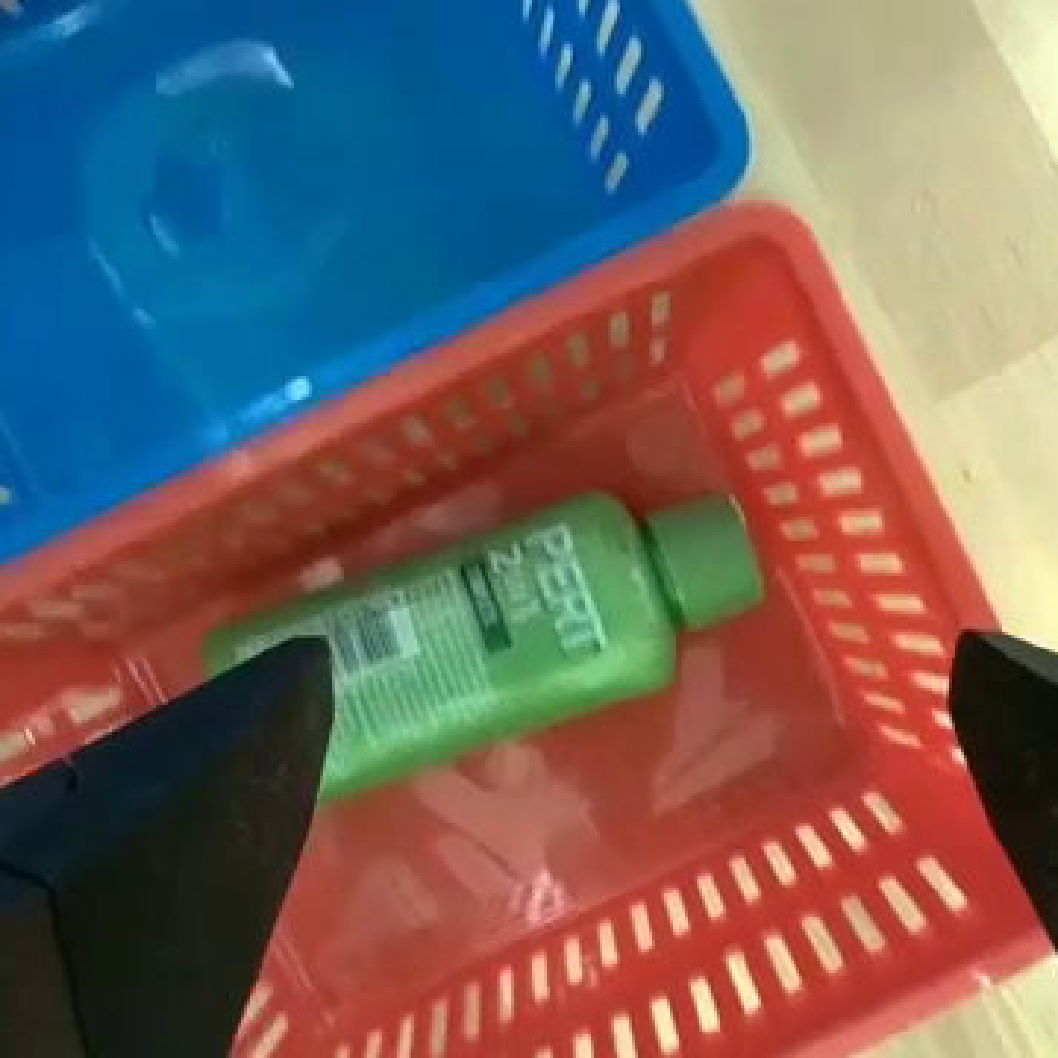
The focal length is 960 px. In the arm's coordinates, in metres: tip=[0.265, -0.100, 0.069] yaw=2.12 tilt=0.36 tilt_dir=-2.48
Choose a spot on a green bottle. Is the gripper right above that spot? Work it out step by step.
Green bottle: at (492, 636)
Where the gripper would land: (651, 635)
Gap right in the picture ≈ -0.026 m
Gap up in the picture ≈ 0.000 m
Picture right, in the arm's axes = (cos(yaw), sin(yaw)) = (cos(2.12), sin(2.12)) = (-0.522, 0.853)
Picture up, in the arm's axes = (-sin(yaw), cos(yaw)) = (-0.853, -0.522)
Move = gap right × picture right + gap up × picture up = -0.026 × (-0.522, 0.853) + 0.000 × (-0.853, -0.522) = (0.014, -0.022) m
New position = tip + move = (0.265, -0.100) + (0.014, -0.022) = (0.279, -0.122) m
Distance to move = √(0.014² + (-0.022)²) = 0.026 m
Lined up (within 0.02 m)? 0.026 ≥ 0.02, so no
